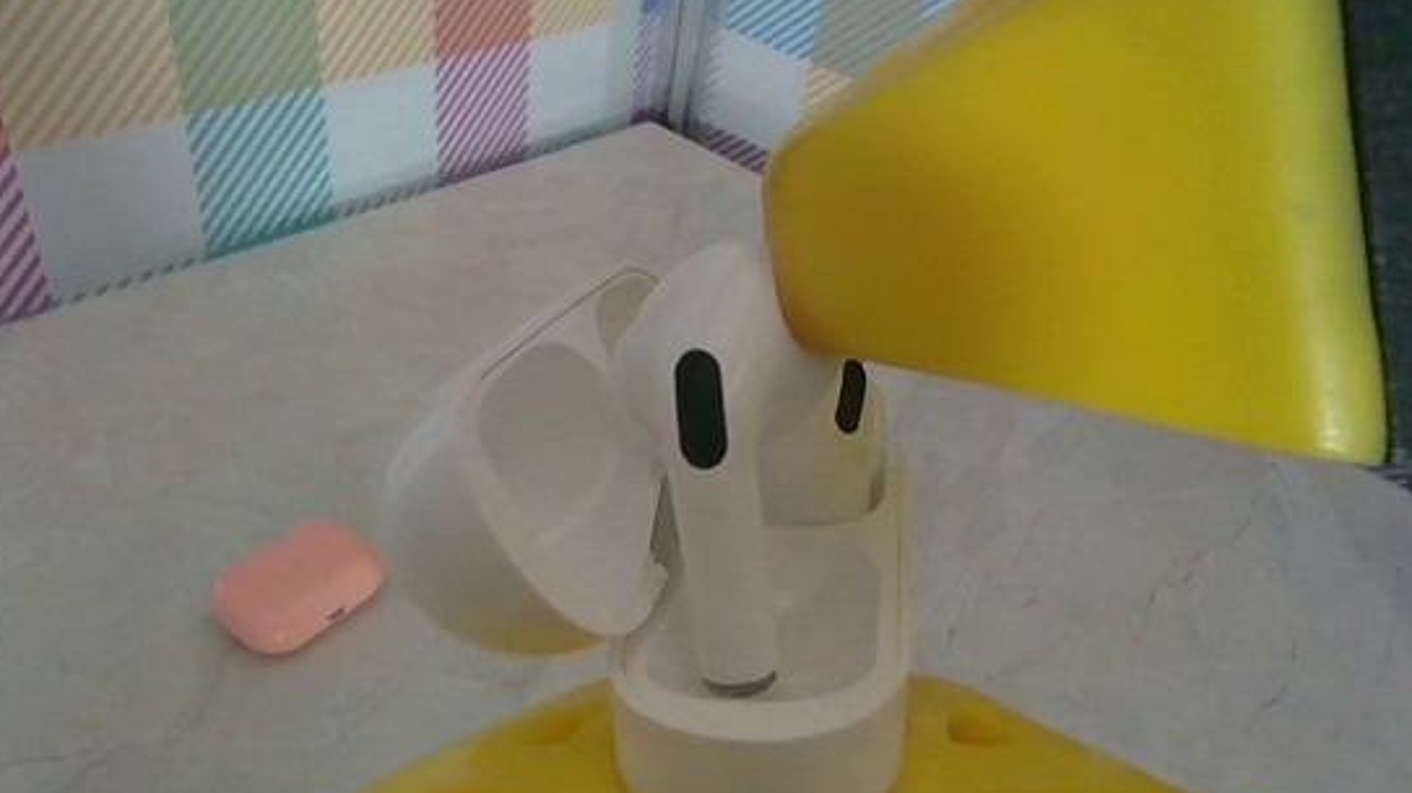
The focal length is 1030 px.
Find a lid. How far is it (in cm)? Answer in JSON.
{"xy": [544, 555], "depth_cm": 6.2}
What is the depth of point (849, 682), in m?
0.067
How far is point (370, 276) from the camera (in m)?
0.609
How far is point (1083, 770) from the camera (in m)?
0.070
